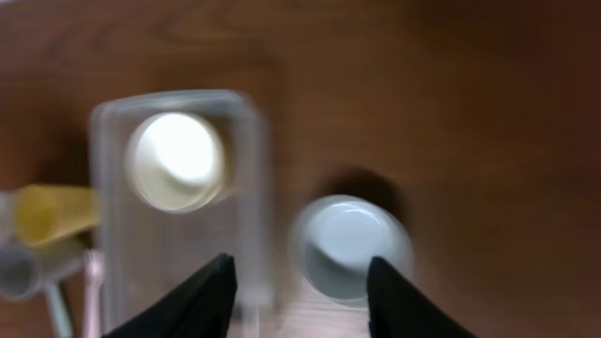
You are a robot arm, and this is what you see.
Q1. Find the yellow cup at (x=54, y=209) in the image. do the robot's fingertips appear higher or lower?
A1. In the image, the robot's fingertips appear lower than the yellow cup at (x=54, y=209).

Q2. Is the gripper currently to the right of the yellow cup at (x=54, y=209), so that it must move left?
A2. Yes

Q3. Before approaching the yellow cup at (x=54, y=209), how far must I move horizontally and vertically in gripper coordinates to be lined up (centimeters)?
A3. The gripper should go 31.3 centimeters left and 13.8 centimeters down.

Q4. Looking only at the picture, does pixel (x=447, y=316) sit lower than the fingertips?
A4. Yes.

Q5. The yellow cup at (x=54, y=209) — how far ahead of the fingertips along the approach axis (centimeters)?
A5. It's 25.5 centimeters.

